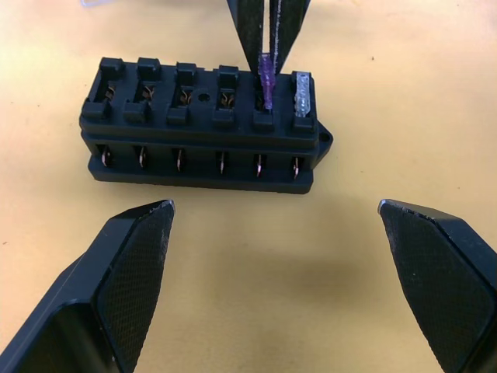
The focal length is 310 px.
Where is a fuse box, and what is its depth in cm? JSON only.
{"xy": [203, 124], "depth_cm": 11.1}
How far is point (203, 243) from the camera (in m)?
0.117
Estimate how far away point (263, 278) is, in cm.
11.1
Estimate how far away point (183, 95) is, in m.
0.124
